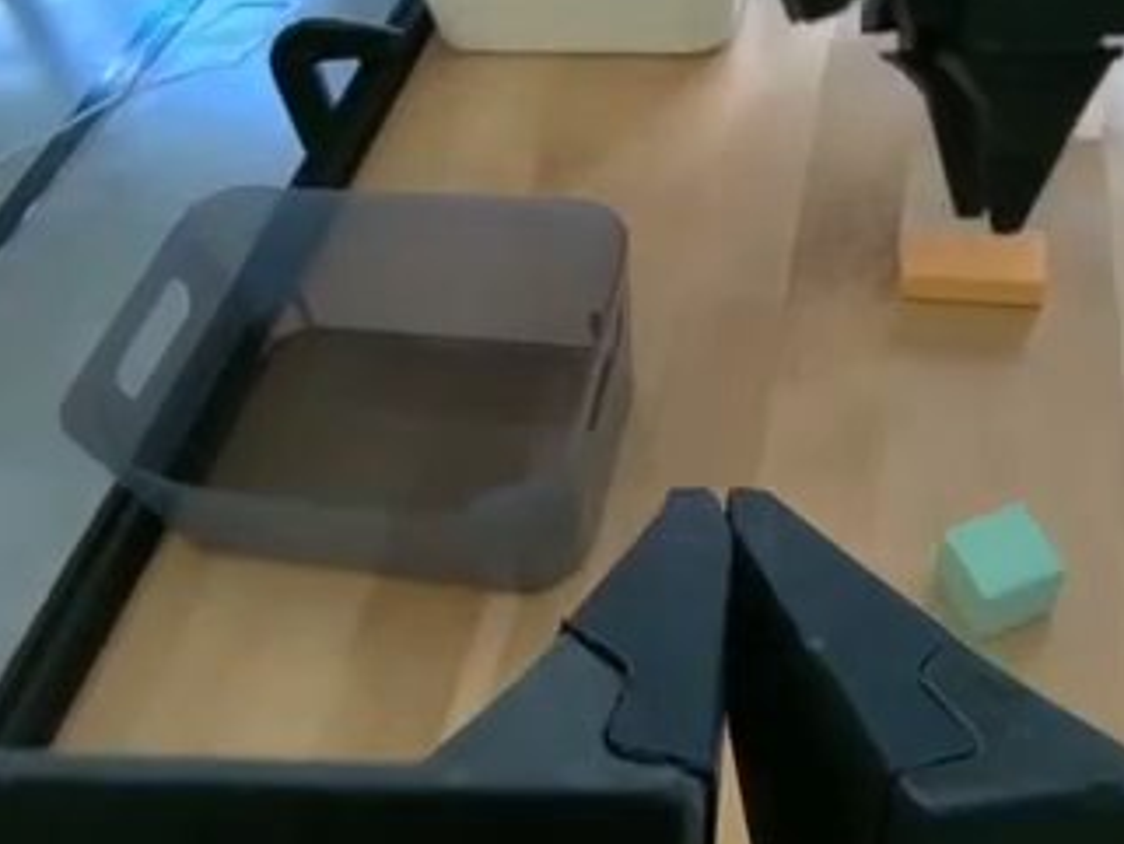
The small teal block at pixel 1003,576 has a width of 0.040 meters.
